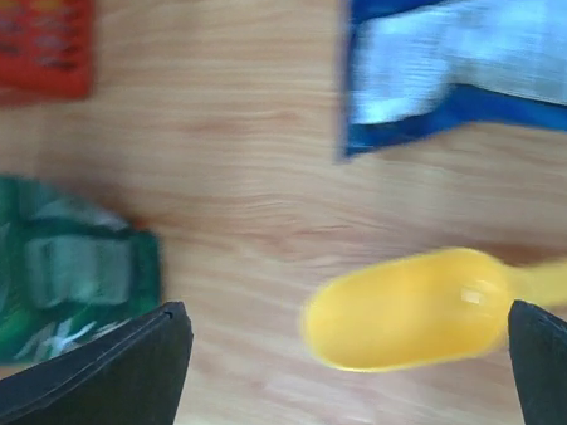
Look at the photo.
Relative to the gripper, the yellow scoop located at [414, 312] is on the right.
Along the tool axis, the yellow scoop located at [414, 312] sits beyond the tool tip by 9.0 centimetres.
